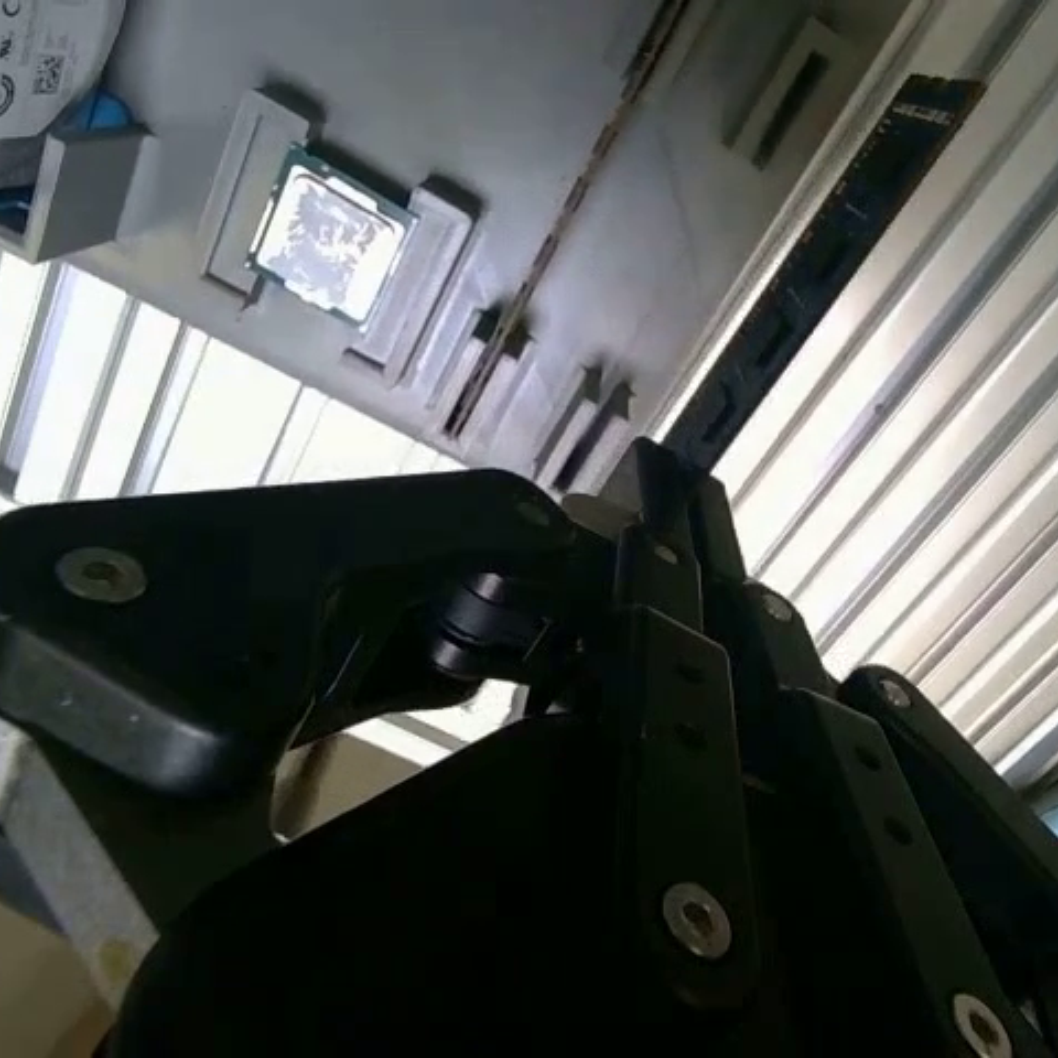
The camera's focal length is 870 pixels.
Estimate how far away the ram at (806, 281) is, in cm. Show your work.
True span ≈ 7.1 cm
Edge pixels: (683, 454), (949, 81)
Apparent span = √((949 - 683)² + (454 - 81)²) = 458 px
Distance from the camera = focal length × true span / apparent span = 870 × 7.1 / 458 = 13.5 cm
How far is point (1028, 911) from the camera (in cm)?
8.8
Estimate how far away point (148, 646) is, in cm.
6.8
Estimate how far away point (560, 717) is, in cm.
8.8
